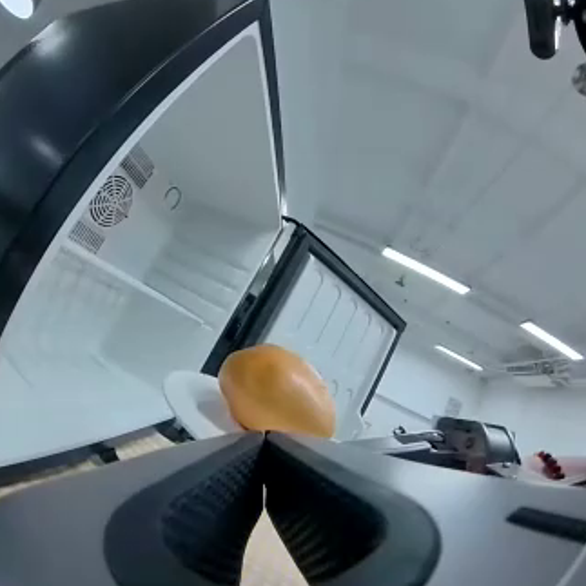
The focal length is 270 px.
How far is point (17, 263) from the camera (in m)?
0.121
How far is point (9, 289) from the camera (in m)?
0.121
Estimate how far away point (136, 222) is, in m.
0.463
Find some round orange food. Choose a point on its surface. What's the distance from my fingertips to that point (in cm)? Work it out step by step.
Where the fingertips would meet: pixel (278, 420), depth ~ 11.0 cm
Round orange food: pixel (269, 387), depth ~ 18.8 cm
Forward = object depth - fingertip depth = 18.8 - 11.0 = 7.8 cm
Right of the fingertips ~ -0.1 cm
Down from the fingertips ~ 1.2 cm
Distance = sqrt(forward**2 + right**2 + down**2) = sqrt(7.8**2 + (-0.1)**2 + 1.2**2) = 7.9 cm
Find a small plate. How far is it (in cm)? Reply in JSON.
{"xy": [196, 403], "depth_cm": 18.3}
